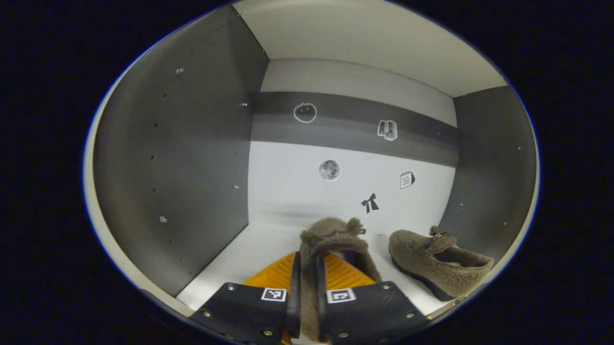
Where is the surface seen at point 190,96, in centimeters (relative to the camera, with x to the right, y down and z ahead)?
(-12.0, -9.1, 10.1)

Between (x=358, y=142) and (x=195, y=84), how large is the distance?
0.279 meters

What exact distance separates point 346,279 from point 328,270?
1.9 centimetres

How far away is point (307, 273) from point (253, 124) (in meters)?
0.289

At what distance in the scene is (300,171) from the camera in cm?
29.5

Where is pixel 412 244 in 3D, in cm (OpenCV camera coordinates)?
(16.6, 12.6, 17.9)

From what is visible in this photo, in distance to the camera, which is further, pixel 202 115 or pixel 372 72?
pixel 372 72

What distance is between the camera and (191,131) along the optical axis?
12.2 centimetres

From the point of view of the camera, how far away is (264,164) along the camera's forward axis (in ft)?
0.965

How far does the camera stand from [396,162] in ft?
0.886

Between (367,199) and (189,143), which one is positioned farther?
(367,199)

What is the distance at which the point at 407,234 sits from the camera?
21.4 centimetres

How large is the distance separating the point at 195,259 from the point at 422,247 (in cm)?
31.7

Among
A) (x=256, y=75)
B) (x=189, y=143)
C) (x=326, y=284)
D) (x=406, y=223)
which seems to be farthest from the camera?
(x=406, y=223)

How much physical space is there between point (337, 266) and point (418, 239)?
0.174 metres

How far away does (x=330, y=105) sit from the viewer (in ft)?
0.882

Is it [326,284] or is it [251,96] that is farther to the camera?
[251,96]

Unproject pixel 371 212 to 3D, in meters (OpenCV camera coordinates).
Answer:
(0.131, 0.089, 0.292)

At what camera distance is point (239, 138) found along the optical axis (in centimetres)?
23.5

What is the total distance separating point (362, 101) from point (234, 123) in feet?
0.791

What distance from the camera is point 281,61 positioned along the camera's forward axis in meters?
0.251

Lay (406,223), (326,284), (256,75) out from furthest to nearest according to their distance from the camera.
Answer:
(406,223), (256,75), (326,284)

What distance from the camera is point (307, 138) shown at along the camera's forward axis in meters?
0.283
